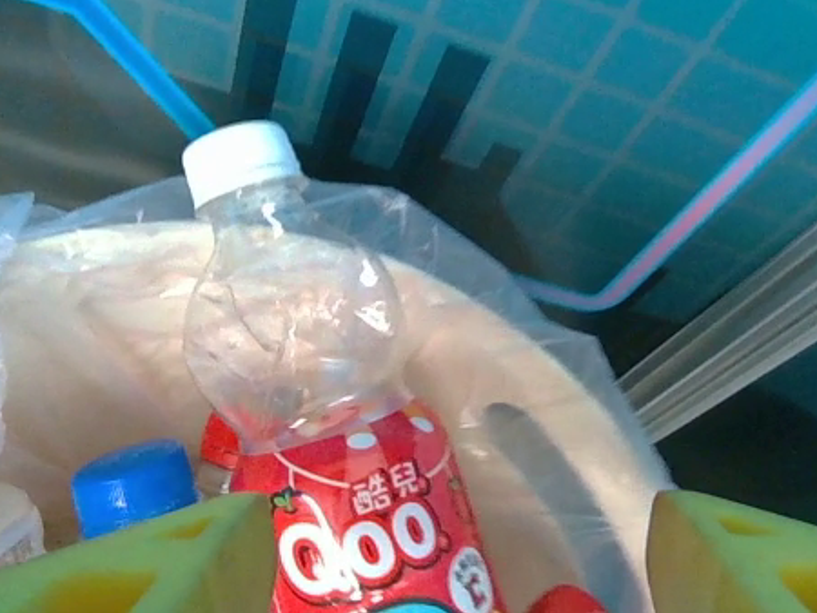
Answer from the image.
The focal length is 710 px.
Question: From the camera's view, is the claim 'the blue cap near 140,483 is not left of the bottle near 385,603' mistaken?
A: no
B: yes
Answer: B: yes

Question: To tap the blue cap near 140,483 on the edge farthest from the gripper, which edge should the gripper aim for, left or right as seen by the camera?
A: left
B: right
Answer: A: left

